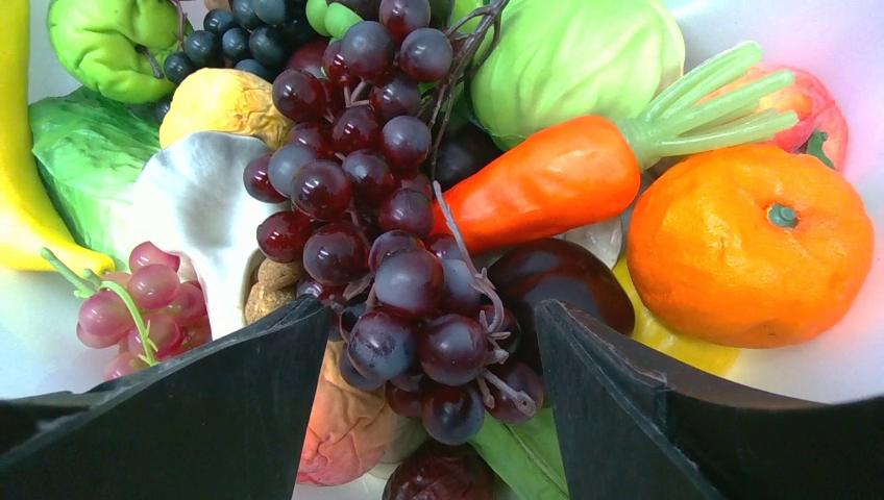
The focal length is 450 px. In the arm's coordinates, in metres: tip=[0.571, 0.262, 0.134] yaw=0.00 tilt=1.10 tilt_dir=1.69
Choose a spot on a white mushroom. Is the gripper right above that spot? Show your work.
White mushroom: pixel (197, 213)
Where the gripper would land: (431, 303)
Gap right in the image ~ -0.098 m
Gap up in the image ~ 0.037 m
Image right, in the arm's axes = (cos(yaw), sin(yaw)) = (cos(0.00), sin(0.00)) = (1.000, 0.000)
Image up, in the arm's axes = (-sin(yaw), cos(yaw)) = (0.000, 1.000)
Move = gap right * image right + gap up * image up = -0.098 * (1.000, 0.000) + 0.037 * (0.000, 1.000) = (-0.098, 0.037) m
Target = tip + move = (0.571, 0.262) + (-0.098, 0.037) = (0.473, 0.299) m
Length of the move = sqrt((-0.098)**2 + 0.037**2) = 0.105 m
Lined up (within 0.02 m)? 0.105 >= 0.02, so no
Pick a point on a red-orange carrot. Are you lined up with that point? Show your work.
Red-orange carrot: pixel (560, 184)
Where the gripper would land: (431, 303)
Gap right in the image ~ 0.044 m
Gap up in the image ~ 0.044 m
Image right, in the arm's axes = (cos(yaw), sin(yaw)) = (cos(0.00), sin(0.00)) = (1.000, 0.000)
Image up, in the arm's axes = (-sin(yaw), cos(yaw)) = (0.000, 1.000)
Move = gap right * image right + gap up * image up = 0.044 * (1.000, 0.000) + 0.044 * (0.000, 1.000) = (0.044, 0.044) m
Target = tip + move = (0.571, 0.262) + (0.044, 0.044) = (0.615, 0.306) m
Length of the move = sqrt(0.044**2 + 0.044**2) = 0.062 m
Lined up (within 0.02 m)? 0.062 >= 0.02, so no
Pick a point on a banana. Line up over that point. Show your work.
Banana: pixel (31, 224)
Where the gripper would land: (431, 303)
Gap right in the image ~ -0.210 m
Gap up in the image ~ 0.043 m
Image right, in the arm's axes = (cos(yaw), sin(yaw)) = (cos(0.00), sin(0.00)) = (1.000, 0.000)
Image up, in the arm's axes = (-sin(yaw), cos(yaw)) = (0.000, 1.000)
Move = gap right * image right + gap up * image up = -0.210 * (1.000, 0.000) + 0.043 * (0.000, 1.000) = (-0.210, 0.043) m
Target = tip + move = (0.571, 0.262) + (-0.210, 0.043) = (0.361, 0.305) m
Length of the move = sqrt((-0.210)**2 + 0.043**2) = 0.214 m
Lined up to begin with (within 0.02 m)? 0.214 >= 0.02, so no
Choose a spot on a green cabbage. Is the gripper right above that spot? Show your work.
Green cabbage: pixel (587, 56)
Where the gripper would land: (431, 303)
Gap right in the image ~ 0.057 m
Gap up in the image ~ 0.096 m
Image right, in the arm's axes = (cos(yaw), sin(yaw)) = (cos(0.00), sin(0.00)) = (1.000, 0.000)
Image up, in the arm's axes = (-sin(yaw), cos(yaw)) = (0.000, 1.000)
Move = gap right * image right + gap up * image up = 0.057 * (1.000, 0.000) + 0.096 * (0.000, 1.000) = (0.057, 0.096) m
Target = tip + move = (0.571, 0.262) + (0.057, 0.096) = (0.628, 0.358) m
Length of the move = sqrt(0.057**2 + 0.096**2) = 0.112 m
Lined up (within 0.02 m)? 0.112 >= 0.02, so no
